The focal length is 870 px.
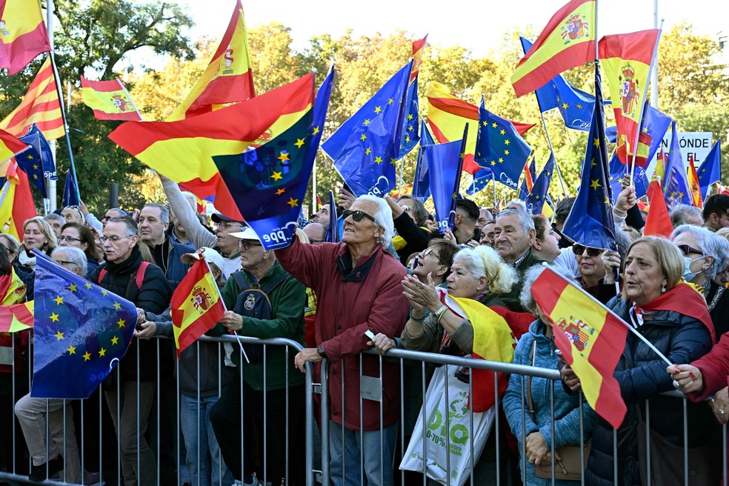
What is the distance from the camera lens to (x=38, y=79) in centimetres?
1150

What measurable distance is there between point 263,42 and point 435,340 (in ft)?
158

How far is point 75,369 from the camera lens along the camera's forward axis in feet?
19.0

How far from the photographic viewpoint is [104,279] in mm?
6355

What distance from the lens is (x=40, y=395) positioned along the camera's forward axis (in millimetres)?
5699

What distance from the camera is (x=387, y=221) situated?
5.45 meters

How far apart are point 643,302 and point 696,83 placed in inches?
1692

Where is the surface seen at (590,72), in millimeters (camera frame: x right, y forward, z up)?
(9478, 36750, 7143)

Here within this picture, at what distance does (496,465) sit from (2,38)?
7.92 metres

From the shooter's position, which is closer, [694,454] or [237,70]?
[694,454]

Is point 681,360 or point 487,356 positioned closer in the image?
point 681,360

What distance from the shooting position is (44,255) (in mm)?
5922

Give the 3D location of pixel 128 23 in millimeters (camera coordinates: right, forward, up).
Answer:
(-7233, 26812, 6733)

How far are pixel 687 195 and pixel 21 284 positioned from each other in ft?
25.8

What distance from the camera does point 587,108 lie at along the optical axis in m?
9.77

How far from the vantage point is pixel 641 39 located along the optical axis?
6730 millimetres

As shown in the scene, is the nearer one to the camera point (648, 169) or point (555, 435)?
point (555, 435)

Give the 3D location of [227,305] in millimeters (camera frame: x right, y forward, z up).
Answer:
(-943, 6000, -429)

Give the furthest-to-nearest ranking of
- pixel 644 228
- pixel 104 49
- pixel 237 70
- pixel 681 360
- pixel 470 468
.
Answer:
pixel 104 49 > pixel 237 70 > pixel 644 228 > pixel 470 468 > pixel 681 360

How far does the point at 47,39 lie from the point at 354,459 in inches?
271

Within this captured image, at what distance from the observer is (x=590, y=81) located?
1373 inches

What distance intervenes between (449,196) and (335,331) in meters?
2.61

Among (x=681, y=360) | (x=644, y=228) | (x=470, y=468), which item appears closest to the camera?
(x=681, y=360)
